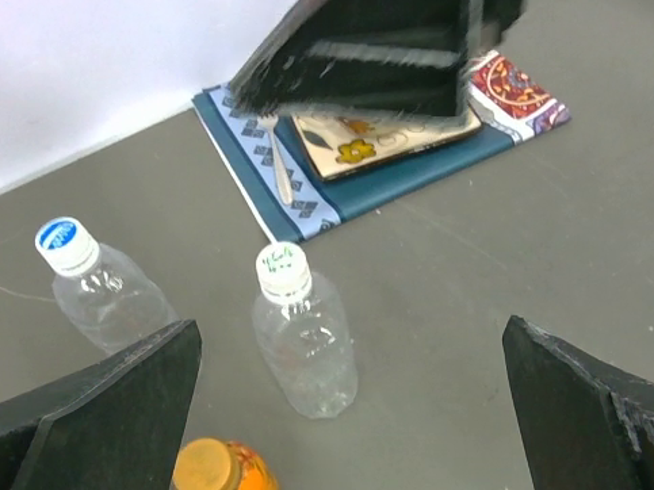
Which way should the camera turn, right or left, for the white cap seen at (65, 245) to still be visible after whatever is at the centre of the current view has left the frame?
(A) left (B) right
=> (A)
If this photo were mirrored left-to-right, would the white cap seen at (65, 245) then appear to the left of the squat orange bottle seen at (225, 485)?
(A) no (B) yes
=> (A)
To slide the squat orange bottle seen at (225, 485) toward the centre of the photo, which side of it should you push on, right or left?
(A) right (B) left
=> (B)
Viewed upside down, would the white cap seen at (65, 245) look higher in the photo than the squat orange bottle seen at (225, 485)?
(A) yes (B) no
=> (B)
